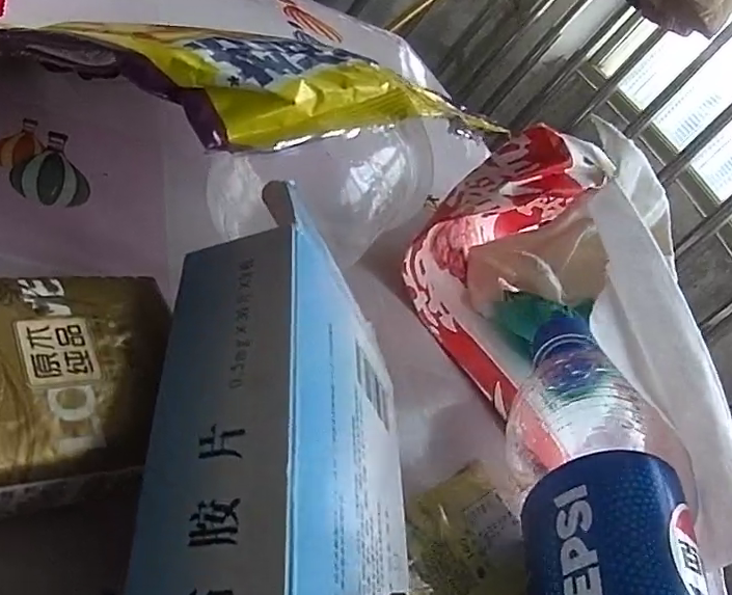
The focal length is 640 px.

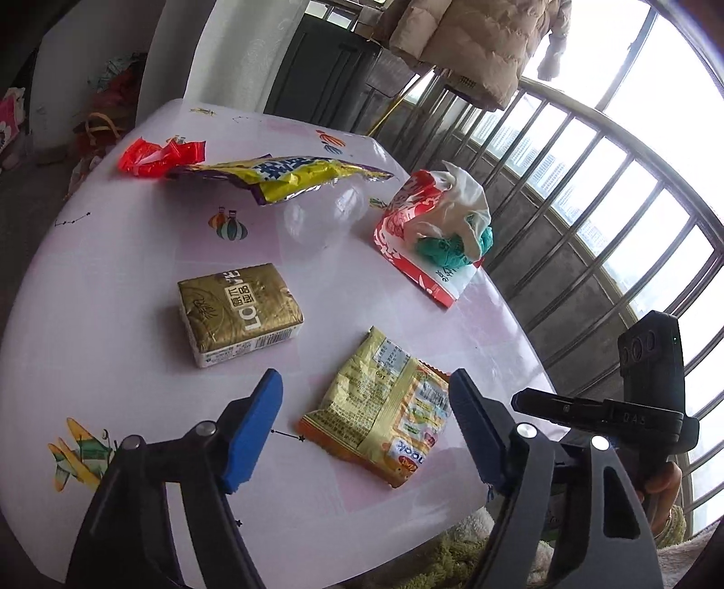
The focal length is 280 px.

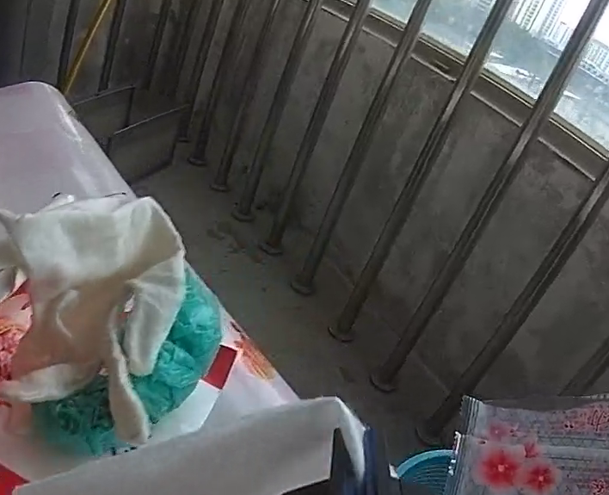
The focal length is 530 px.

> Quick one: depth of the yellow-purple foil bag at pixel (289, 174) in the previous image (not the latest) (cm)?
The depth is 17.3 cm.
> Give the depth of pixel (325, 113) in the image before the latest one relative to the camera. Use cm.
About 88.3 cm from the camera.
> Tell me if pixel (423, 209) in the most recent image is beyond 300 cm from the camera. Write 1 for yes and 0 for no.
0
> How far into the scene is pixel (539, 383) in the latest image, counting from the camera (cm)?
It's 87.1 cm away.
